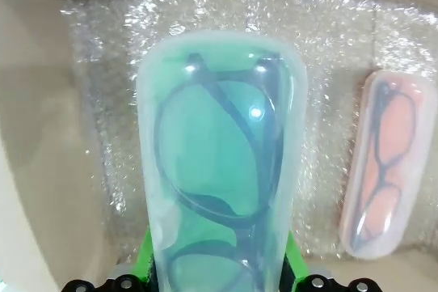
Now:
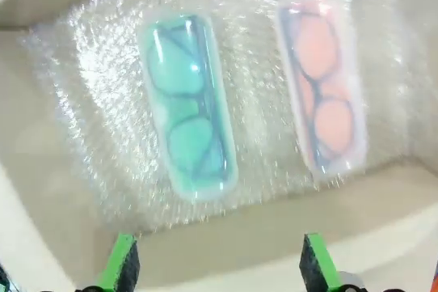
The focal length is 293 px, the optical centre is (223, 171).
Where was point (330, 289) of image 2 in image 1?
on the gripper
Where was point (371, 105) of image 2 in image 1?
[416, 193]
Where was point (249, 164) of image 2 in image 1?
hidden
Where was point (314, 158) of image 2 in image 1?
[351, 236]
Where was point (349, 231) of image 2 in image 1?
out of view
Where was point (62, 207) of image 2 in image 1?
[75, 224]
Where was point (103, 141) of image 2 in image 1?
[134, 154]
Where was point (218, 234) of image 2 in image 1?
hidden
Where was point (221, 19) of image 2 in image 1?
[310, 64]
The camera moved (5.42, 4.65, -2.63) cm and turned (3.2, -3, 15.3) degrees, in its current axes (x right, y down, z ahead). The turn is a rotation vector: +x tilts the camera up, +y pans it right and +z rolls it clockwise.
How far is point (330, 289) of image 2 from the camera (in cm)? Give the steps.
Match in image 1: it moves with the camera, so can't triangulate
Depth by eye ≈ 9.7 cm
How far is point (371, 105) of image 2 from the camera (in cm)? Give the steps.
Match in image 1: (416, 193)
Lens distortion: too large to triangulate
Depth by eye ≈ 25.4 cm
